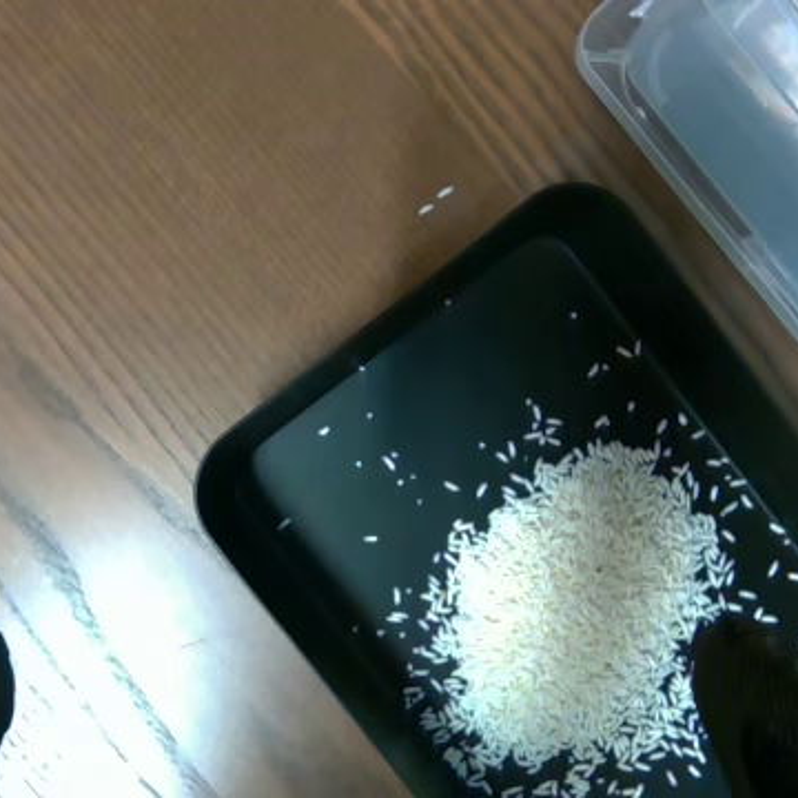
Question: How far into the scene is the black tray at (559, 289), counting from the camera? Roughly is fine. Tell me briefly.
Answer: Close to 29 cm.

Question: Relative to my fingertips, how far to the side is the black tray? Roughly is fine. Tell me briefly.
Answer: 9 cm to the right.

